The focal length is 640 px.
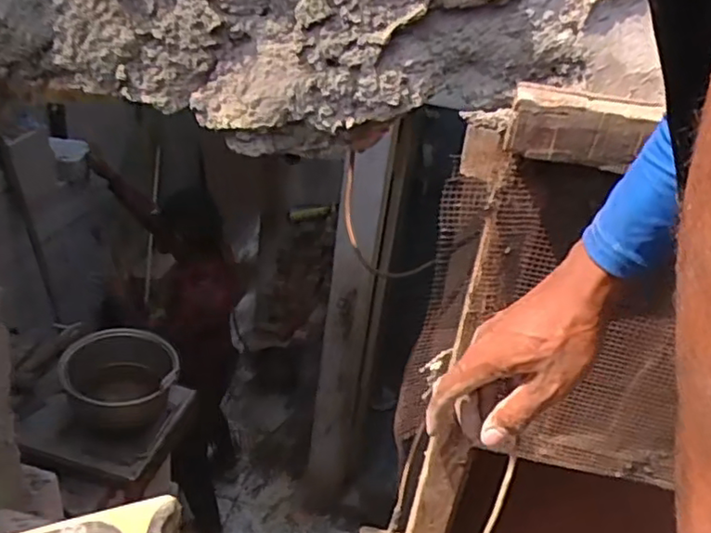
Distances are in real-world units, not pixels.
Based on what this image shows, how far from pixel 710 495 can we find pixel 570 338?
0.16 metres

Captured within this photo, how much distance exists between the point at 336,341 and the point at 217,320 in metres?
0.73

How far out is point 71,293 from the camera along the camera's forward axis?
7.004ft

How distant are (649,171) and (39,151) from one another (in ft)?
6.47

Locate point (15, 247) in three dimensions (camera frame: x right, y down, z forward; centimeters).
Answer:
(-102.0, -5.7, 190.7)

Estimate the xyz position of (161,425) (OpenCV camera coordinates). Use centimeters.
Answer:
(-48.1, 39.6, 158.1)

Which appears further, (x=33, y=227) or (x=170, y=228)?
(x=170, y=228)

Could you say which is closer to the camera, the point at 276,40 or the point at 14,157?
the point at 276,40

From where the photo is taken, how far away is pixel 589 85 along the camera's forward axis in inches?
23.49

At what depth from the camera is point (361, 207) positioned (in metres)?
2.32

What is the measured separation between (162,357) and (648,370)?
1.28 m

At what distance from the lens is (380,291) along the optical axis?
263.5cm

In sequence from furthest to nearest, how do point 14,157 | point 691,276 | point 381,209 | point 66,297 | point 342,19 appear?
point 381,209, point 66,297, point 14,157, point 342,19, point 691,276

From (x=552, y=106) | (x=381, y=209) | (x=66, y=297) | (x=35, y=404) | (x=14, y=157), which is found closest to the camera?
(x=552, y=106)

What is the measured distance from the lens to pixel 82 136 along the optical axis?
7.283 ft

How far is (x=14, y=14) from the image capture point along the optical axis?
68.0 centimetres

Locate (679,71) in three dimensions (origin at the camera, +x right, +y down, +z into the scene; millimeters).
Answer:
(126, -75, 247)

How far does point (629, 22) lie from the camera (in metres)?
0.58

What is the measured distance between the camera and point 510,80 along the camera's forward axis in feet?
2.05

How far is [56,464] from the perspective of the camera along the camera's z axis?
4.882 feet

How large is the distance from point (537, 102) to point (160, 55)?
15.47 inches

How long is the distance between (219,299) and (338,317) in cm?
67.9

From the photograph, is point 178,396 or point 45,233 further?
point 45,233
